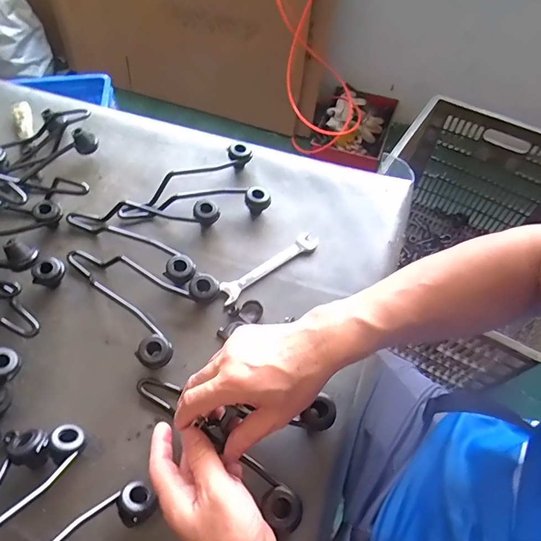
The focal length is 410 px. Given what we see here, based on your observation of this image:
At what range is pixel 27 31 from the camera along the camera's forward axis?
1695mm

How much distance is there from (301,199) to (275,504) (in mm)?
363

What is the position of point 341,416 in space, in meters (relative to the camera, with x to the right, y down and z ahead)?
(0.072, 0.147, 0.413)

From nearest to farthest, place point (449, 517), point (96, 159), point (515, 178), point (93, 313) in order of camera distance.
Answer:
point (449, 517) → point (93, 313) → point (96, 159) → point (515, 178)

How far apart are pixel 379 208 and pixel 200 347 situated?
0.969 feet

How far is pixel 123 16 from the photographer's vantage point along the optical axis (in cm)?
172.0

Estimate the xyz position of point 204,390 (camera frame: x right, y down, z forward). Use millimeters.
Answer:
(-53, 96, 327)

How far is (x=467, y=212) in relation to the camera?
4.801ft

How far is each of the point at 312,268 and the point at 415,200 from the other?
1.159 meters

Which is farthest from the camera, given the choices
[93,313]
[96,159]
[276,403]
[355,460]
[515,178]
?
[515,178]

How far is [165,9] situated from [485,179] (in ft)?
4.591

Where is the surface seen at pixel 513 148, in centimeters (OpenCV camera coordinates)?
(72.4, -36.3, 120.7)

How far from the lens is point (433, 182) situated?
4.702 feet

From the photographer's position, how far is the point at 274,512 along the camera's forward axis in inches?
13.58

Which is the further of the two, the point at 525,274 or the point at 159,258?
the point at 159,258

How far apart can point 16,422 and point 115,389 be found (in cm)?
10.1

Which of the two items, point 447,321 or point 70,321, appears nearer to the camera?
point 447,321

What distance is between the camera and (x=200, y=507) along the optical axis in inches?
11.74

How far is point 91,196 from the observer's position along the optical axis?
55.7 centimetres

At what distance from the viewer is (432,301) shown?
343mm

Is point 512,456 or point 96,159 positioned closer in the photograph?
point 512,456

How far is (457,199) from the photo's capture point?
4.729 ft

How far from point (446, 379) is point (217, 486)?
3.015 feet
